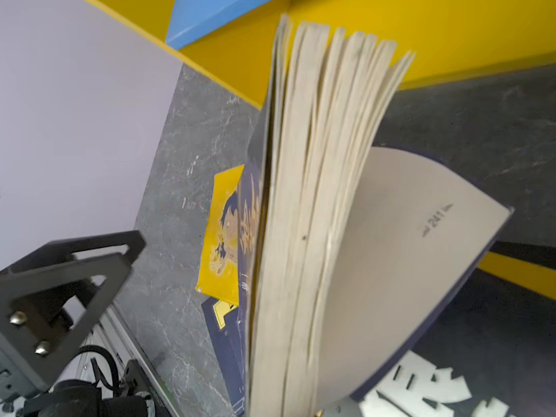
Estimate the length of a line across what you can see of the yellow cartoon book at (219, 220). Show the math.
Real size ≈ 14.8 cm
Edges: (217, 298), (221, 172)
Apparent size = √((221 - 217)² + (298 - 172)²) = 126 px
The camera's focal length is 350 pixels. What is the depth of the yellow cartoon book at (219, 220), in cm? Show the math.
Distance from the camera = focal length · real size / apparent size = 350 · 14.8 / 126 = 41.1 cm
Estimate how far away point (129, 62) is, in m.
0.616
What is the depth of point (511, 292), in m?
0.162
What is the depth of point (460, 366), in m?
0.169
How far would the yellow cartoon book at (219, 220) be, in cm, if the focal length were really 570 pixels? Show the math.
Distance from the camera = focal length · real size / apparent size = 570 · 14.8 / 126 = 67.0 cm
